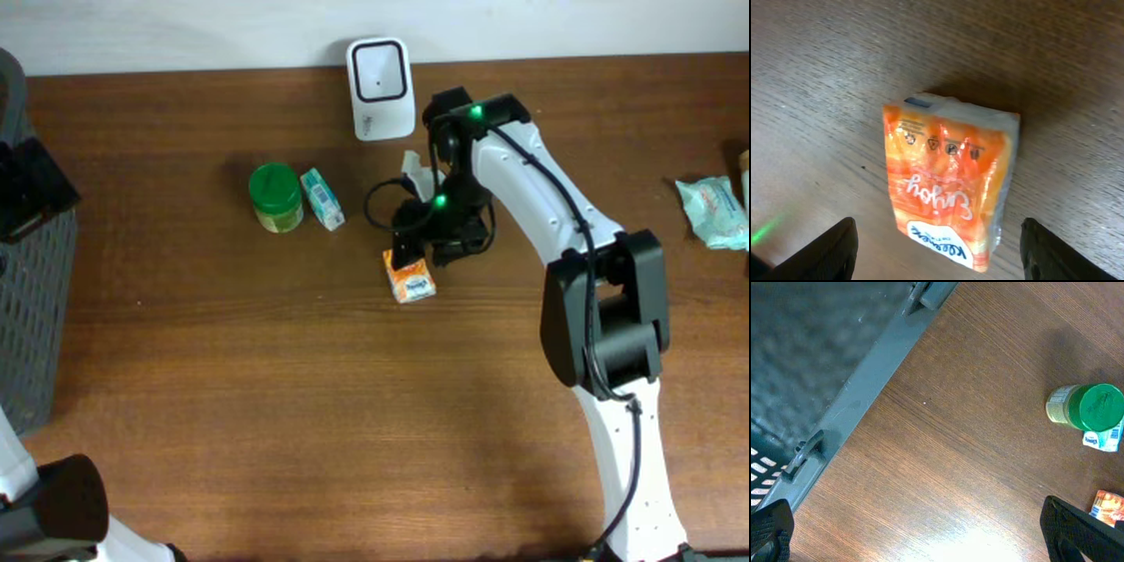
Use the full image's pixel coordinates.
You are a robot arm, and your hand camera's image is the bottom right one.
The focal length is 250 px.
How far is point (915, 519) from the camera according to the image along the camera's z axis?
42.2cm

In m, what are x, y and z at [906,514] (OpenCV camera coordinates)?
(-0.053, 0.154, 0.419)

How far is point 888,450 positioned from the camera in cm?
40.5

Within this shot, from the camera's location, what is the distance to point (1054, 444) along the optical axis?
44.4cm

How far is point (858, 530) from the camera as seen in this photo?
16.15 inches

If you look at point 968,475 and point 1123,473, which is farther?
point 1123,473

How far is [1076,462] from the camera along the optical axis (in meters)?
0.453

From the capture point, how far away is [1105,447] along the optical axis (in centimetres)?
40.3

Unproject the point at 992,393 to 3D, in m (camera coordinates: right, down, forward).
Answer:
(0.090, -0.046, 0.421)

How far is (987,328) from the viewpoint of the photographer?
410mm

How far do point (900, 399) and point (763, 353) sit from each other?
0.206 m

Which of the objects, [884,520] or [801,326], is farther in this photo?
[884,520]

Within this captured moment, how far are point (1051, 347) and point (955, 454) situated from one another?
0.778ft

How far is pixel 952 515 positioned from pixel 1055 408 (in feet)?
0.789

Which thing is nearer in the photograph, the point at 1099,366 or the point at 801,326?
the point at 801,326

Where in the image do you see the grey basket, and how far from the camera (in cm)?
(786,375), 34.4 cm

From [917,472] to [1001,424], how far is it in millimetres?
160

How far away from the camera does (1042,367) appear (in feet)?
1.406
